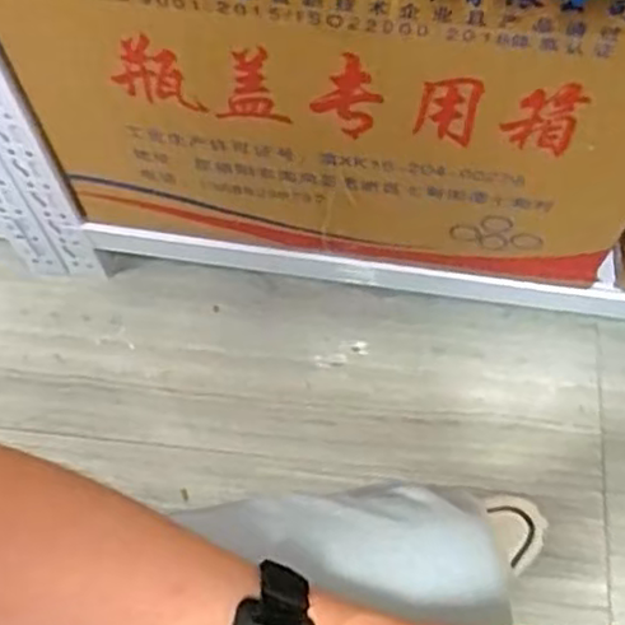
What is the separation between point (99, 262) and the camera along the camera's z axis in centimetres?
106.9

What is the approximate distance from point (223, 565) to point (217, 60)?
432 mm

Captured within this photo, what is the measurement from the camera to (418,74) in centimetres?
63.9

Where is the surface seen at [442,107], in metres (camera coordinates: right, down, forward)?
(0.107, -0.169, 0.670)

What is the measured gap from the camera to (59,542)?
0.337 m

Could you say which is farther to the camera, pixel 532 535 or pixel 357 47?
pixel 532 535

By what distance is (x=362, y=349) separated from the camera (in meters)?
1.050

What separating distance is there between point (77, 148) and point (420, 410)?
0.505m

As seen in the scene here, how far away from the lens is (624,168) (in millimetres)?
712

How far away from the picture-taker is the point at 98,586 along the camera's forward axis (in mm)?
340

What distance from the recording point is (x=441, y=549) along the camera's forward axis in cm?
43.0

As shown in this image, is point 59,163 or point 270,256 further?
point 270,256

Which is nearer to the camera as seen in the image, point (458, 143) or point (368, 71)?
point (368, 71)

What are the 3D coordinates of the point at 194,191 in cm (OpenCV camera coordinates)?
(-12.2, -12.6, 85.4)

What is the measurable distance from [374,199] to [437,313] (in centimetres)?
28.9

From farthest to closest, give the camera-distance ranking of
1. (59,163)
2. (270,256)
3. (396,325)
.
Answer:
(396,325) → (270,256) → (59,163)

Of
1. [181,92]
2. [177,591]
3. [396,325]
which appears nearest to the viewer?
[177,591]

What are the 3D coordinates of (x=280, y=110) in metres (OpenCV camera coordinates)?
(-0.027, -0.176, 0.709)

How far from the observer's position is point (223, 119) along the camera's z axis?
2.406 feet

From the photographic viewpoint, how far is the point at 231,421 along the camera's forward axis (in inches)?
40.24

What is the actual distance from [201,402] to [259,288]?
0.547ft

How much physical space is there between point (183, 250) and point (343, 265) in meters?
0.196

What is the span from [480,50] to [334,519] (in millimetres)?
365
